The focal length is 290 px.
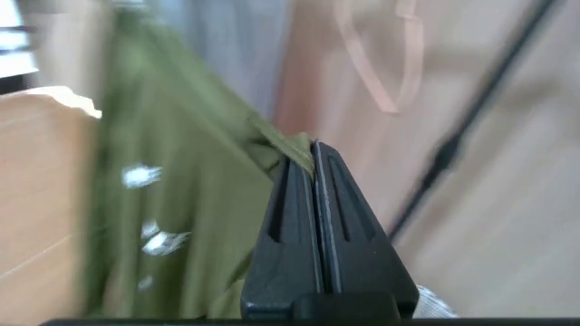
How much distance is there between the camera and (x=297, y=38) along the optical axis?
637mm

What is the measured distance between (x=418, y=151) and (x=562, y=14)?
0.321 meters

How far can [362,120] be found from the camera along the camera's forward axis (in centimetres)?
67.9

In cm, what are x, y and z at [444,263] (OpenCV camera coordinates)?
(41.9, 26.8, 79.1)

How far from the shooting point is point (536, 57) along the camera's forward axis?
486 mm

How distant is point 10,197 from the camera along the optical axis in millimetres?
989

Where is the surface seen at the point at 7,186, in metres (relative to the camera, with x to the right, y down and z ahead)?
(-1.009, 0.080, 1.020)

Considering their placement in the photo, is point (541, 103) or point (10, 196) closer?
point (541, 103)

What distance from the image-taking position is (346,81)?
2.120ft

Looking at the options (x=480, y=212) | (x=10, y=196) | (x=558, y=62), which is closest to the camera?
(x=558, y=62)

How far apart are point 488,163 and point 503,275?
1.116ft

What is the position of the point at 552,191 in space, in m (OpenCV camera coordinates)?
(0.528, 0.054, 0.583)

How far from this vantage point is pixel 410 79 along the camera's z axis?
58.8 cm

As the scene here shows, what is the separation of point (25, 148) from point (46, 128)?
0.444ft

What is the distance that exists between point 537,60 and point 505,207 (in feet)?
1.041

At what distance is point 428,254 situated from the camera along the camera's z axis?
2.621 ft

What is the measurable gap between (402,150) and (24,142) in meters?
1.445

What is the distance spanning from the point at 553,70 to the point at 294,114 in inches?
19.84

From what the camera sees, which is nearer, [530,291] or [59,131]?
[530,291]

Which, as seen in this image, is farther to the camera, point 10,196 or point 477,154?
point 10,196

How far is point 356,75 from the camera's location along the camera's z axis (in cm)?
63.0

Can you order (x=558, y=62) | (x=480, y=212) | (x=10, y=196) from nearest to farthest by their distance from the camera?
(x=558, y=62), (x=480, y=212), (x=10, y=196)

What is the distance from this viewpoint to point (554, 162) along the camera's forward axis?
21.84 inches
